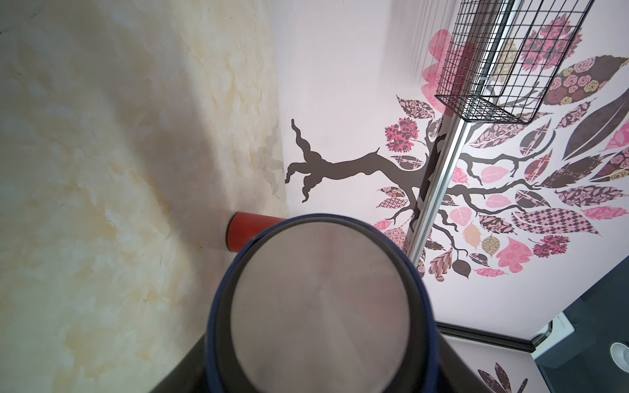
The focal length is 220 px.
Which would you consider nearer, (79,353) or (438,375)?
(438,375)

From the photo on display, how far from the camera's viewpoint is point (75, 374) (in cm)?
16.3

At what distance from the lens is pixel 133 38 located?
17.8 centimetres

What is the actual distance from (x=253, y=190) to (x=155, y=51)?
25.9 cm

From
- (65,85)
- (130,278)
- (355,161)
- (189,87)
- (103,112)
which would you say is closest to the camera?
(65,85)

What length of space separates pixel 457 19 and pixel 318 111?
1.021ft

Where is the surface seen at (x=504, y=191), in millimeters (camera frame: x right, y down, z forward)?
(474, 7, 555)

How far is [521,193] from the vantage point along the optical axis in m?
0.55

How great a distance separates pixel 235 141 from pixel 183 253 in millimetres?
169

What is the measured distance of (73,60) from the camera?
0.14 m

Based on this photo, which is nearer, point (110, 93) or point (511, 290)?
point (110, 93)

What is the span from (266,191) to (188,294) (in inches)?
10.05

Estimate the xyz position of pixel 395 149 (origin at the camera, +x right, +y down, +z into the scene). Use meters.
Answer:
(0.201, -0.093, 0.558)

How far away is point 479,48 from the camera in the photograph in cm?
40.4

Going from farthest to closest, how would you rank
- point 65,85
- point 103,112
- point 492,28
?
point 492,28 > point 103,112 > point 65,85

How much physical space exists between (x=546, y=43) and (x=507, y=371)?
0.97 metres

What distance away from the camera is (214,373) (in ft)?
0.20

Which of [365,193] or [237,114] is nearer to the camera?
[237,114]

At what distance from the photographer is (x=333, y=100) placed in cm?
52.0

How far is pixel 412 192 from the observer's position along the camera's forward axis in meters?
0.61

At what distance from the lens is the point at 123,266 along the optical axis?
0.621 ft

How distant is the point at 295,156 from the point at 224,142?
1.012 feet

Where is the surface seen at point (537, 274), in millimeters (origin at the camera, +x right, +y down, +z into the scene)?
(670, 246, 667)
